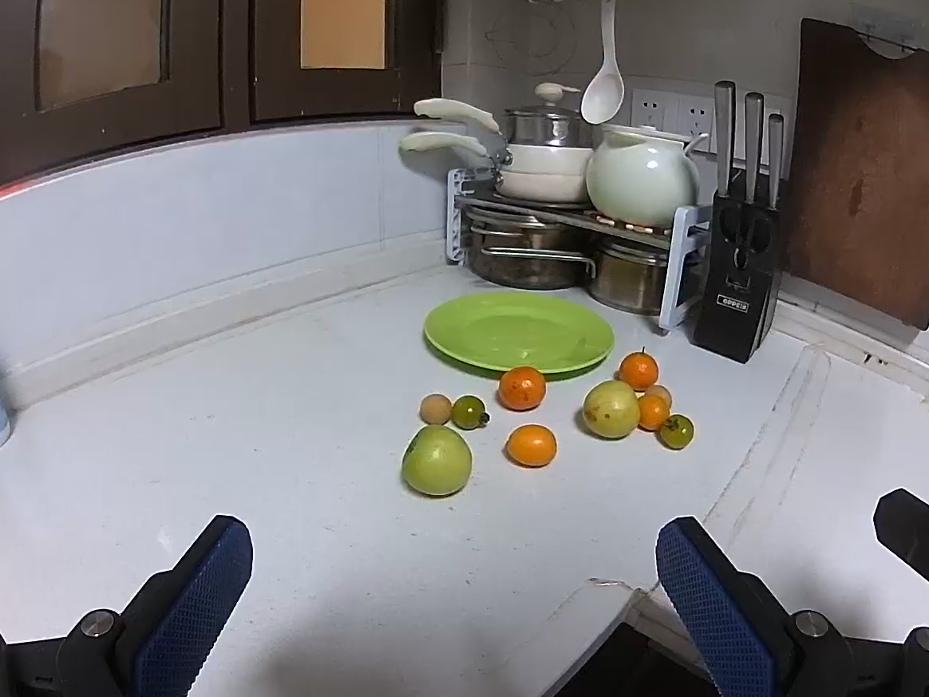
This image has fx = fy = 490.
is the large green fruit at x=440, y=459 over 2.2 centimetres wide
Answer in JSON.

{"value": true}

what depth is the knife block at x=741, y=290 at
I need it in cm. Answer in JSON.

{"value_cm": 51.7}

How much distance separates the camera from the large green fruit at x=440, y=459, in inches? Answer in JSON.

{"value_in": 13.0}

